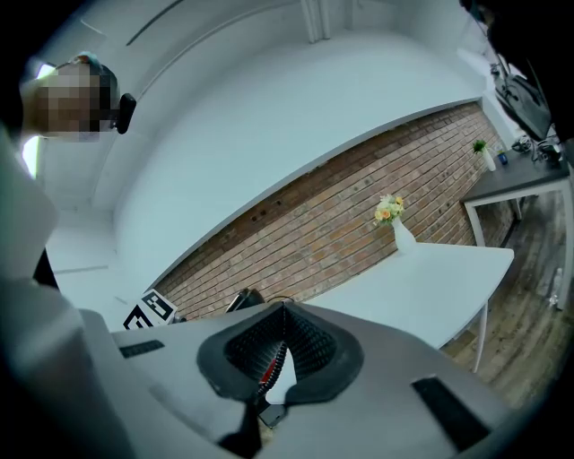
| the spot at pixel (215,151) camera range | 74.9cm |
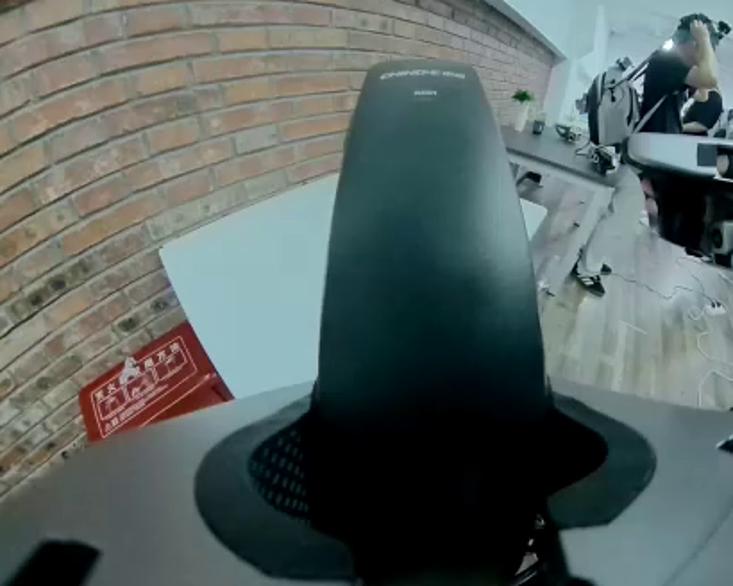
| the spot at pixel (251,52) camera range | 44.0cm |
